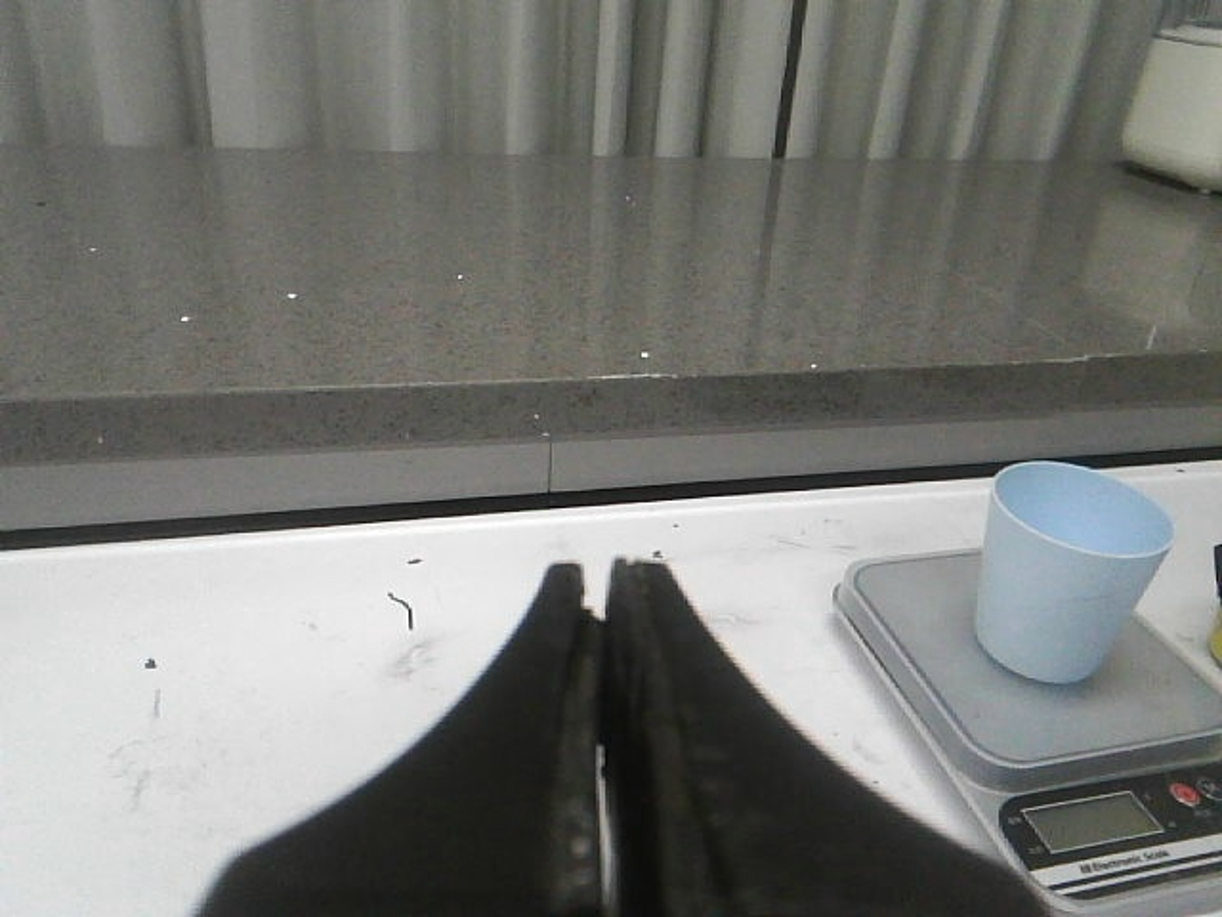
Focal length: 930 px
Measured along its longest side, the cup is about 10.0 cm.
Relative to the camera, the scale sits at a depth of 41.0 cm.
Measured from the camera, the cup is 41.1 cm away.
